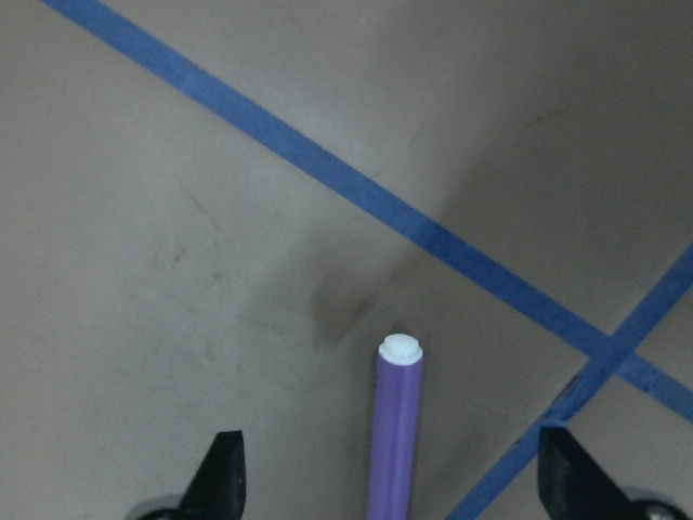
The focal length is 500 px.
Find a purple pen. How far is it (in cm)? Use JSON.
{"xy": [401, 354], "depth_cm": 17.3}
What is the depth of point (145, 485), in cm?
21.2
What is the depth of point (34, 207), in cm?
17.8
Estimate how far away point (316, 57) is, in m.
0.156
